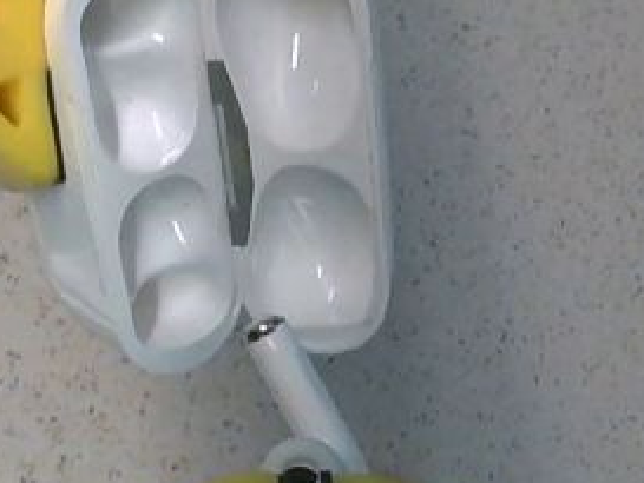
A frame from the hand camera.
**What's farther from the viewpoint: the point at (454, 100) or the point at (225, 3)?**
point at (454, 100)

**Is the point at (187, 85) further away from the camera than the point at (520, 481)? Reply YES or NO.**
NO

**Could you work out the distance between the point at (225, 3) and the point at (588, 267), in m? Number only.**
0.401

